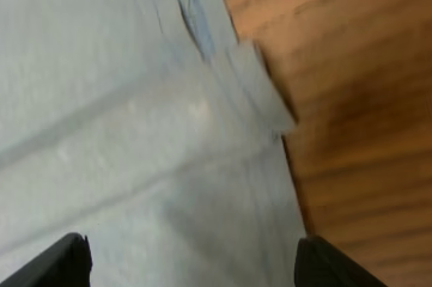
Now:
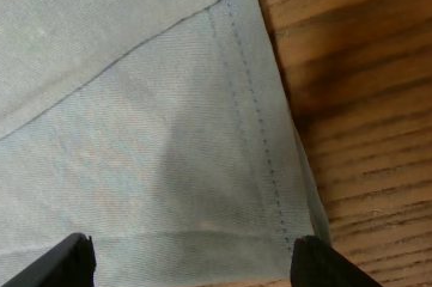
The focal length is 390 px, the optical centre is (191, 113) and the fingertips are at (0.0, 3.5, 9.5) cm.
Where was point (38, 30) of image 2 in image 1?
[99, 163]
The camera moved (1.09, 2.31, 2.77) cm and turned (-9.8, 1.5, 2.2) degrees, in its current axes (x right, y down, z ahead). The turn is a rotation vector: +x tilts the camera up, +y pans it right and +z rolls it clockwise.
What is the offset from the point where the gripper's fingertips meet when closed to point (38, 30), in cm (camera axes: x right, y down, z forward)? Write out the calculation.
Match in image 1: (99, 163)
Lens distortion: small
Corrected for the turn = (99, 163) rotated by (9.8, -1.5, -2.2) degrees = (90, 100)
Disparity in y = 100 - 30 = 70 px
Pixels from centre = 100 - 113 = -13 px
Depth = (focal length · move down - pixels from centre · move ahead) / disparity = (390 · 2.31 - (-13) · 2.77) / 70 = (900.9 - (-36.01)) / 70 = 936.91 / 70 = 13.4 cm
Right of the camera = (x - centre x) · depth / focal length = (38 - 191) · 13.4 / 390 = -5.3 cm
Down from the camera = (y - centre y) · depth / focal length = (30 - 113) · 13.4 / 390 = -2.9 cm
From the fingertips = (right, down, depth) - fingertips = (-5.3, -2.9, 13.4) - (0.0, 3.5, 9.5) = (-5.3, -6.4, 3.9) cm
Is that point where the fingertips would close? no
